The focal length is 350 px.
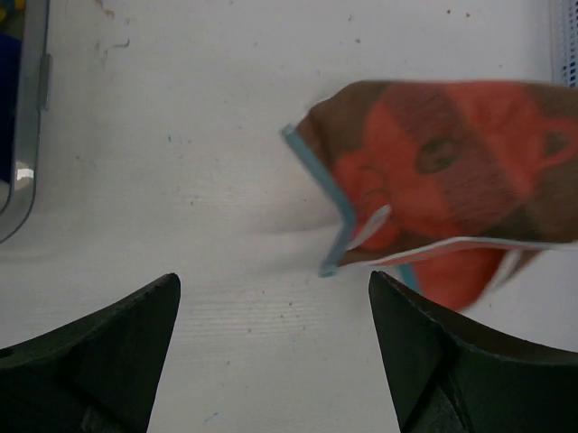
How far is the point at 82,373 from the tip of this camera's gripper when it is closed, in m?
0.081

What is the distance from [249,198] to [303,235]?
2.78 inches

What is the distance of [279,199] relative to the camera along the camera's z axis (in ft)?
1.203

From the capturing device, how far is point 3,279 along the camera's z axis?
0.897ft

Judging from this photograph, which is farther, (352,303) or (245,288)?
(352,303)

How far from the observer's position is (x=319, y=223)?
38.4cm

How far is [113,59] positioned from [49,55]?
47 mm

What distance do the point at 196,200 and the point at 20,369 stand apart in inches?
11.02

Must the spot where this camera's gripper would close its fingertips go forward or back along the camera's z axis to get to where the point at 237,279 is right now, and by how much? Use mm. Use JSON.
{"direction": "forward", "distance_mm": 199}

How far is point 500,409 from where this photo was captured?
0.060 metres

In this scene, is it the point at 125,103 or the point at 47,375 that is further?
the point at 125,103

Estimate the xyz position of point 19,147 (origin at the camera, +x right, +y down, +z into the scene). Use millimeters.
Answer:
(-194, -51, 245)

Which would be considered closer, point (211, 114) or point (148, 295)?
point (148, 295)

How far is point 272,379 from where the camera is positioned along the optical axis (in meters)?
0.360

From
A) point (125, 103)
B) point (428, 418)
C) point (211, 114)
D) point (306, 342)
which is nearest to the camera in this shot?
point (428, 418)

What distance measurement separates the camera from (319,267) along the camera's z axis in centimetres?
38.3

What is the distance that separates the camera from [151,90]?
1.049 ft

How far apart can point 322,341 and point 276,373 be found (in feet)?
0.195

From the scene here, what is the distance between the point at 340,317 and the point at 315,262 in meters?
0.071

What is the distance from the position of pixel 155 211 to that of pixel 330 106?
21.3 centimetres

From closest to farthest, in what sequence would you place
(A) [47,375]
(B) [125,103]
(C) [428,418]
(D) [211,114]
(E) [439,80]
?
(A) [47,375], (C) [428,418], (B) [125,103], (D) [211,114], (E) [439,80]

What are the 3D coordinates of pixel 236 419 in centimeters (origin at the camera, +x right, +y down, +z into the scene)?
(-5.8, 19.8, 34.4)

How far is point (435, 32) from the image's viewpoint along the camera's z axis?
1.505 feet

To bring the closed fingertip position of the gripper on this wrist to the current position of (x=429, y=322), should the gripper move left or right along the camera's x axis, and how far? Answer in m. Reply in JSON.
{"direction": "right", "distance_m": 0.043}

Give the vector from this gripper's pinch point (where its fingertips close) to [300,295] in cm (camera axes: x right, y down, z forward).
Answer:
(1.4, 5.6, 22.6)

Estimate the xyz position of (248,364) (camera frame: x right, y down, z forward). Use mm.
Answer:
(-46, 145, 350)

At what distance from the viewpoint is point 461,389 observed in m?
0.073
